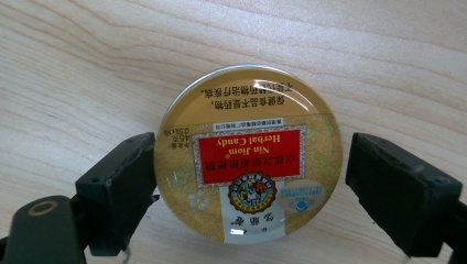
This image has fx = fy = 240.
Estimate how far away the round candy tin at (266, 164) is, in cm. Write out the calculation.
Real size ≈ 6.0 cm
Edges: (166, 114), (330, 196)
Apparent size = √((330 - 166)² + (196 - 114)²) = 183 px
Depth = focal length · real size / apparent size = 240 · 6.0 / 183 = 7.9 cm
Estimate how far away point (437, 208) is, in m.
0.060
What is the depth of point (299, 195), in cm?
8.0
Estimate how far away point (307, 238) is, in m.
0.126
